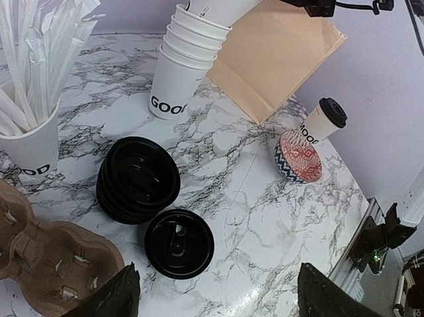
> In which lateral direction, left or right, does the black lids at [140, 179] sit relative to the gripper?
left
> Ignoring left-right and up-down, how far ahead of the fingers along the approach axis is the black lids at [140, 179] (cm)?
14.9 cm
